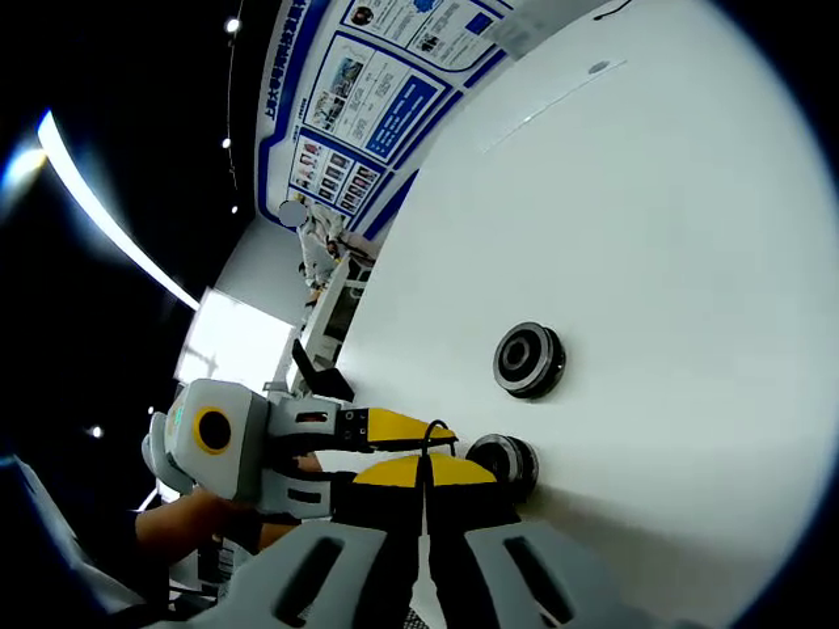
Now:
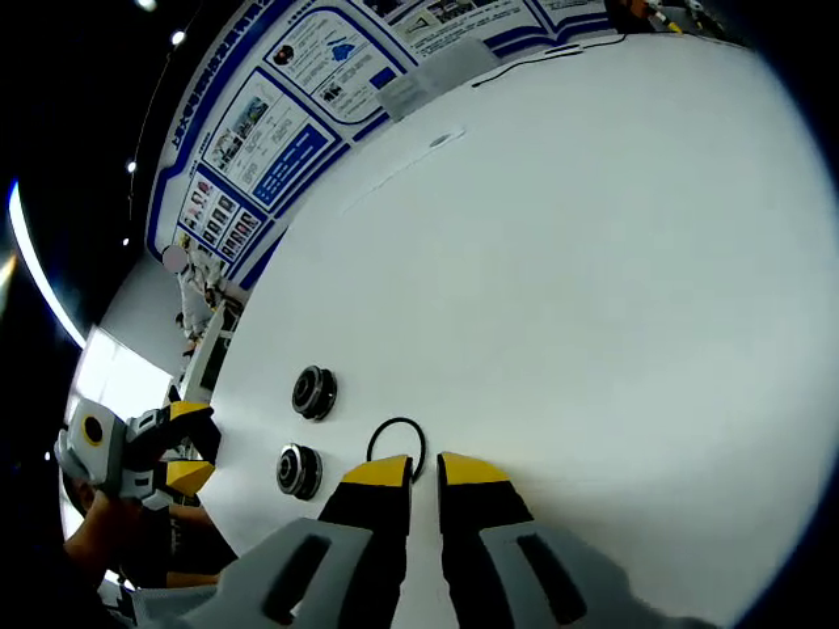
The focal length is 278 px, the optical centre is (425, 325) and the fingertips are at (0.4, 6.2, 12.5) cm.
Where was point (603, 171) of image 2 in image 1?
out of view
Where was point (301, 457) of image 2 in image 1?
[517, 458]
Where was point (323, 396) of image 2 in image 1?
[552, 368]
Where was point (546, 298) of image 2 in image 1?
out of view
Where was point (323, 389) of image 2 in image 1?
[553, 359]
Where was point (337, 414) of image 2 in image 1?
[565, 392]
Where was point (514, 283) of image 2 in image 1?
out of view
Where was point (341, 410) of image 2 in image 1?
[571, 387]
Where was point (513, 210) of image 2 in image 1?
out of view
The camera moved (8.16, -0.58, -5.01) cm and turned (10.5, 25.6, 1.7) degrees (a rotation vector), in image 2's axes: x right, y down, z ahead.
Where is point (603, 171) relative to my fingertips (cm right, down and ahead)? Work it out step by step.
Match in image 1: out of view, so can't triangulate
Depth by eye ≈ 14.6 cm
Right of the camera ≈ 12.8 cm
Down from the camera ≈ -11.1 cm
Offset = (right, down, depth) - fingertips = (12.8, -11.1, 14.6) - (0.4, 6.2, 12.5) = (12.4, -17.3, 2.1) cm
Between the fingers? no
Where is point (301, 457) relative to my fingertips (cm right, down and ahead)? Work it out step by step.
Match in image 1: (517, 458)
Lens distortion: too large to triangulate
Depth by eye ≈ 16.7 cm
Right of the camera ≈ -8.8 cm
Down from the camera ≈ 9.4 cm
Offset = (right, down, depth) - fingertips = (-8.8, 9.4, 16.7) - (0.4, 6.2, 12.5) = (-9.2, 3.2, 4.2) cm
Between the fingers? no
